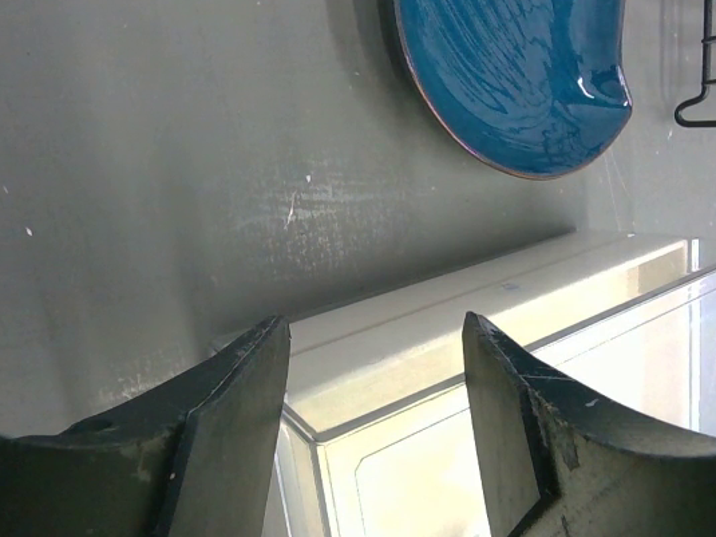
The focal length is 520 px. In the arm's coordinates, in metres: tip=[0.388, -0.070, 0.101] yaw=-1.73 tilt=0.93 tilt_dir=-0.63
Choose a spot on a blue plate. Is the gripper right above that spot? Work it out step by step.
Blue plate: at (511, 47)
Going straight down, the gripper lands at: (272, 295)
Offset right in the image ≈ 0.122 m
Offset up in the image ≈ 0.117 m
Image right, in the arm's axes = (cos(yaw), sin(yaw)) = (cos(-1.73), sin(-1.73)) = (-0.159, -0.987)
Image up, in the arm's axes = (-sin(yaw), cos(yaw)) = (0.987, -0.159)
Move = offset right × image right + offset up × image up = 0.122 × (-0.159, -0.987) + 0.117 × (0.987, -0.159) = (0.096, -0.139) m
New position = tip + move = (0.388, -0.070) + (0.096, -0.139) = (0.484, -0.209) m
Length of the move = √(0.096² + (-0.139)²) = 0.169 m
Lined up (within 0.02 m)? 0.169 ≥ 0.02, so no
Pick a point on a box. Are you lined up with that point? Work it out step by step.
Box: at (565, 275)
Going straight down, the gripper lands at: (272, 295)
Offset right in the image ≈ 0.135 m
Offset up in the image ≈ 0.003 m
Image right, in the arm's axes = (cos(yaw), sin(yaw)) = (cos(-1.73), sin(-1.73)) = (-0.159, -0.987)
Image up, in the arm's axes = (-sin(yaw), cos(yaw)) = (0.987, -0.159)
Move = offset right × image right + offset up × image up = 0.135 × (-0.159, -0.987) + 0.003 × (0.987, -0.159) = (-0.019, -0.134) m
New position = tip + move = (0.388, -0.070) + (-0.019, -0.134) = (0.369, -0.204) m
Length of the move = √((-0.019)² + (-0.134)²) = 0.135 m
Lined up (within 0.02 m)? 0.135 ≥ 0.02, so no
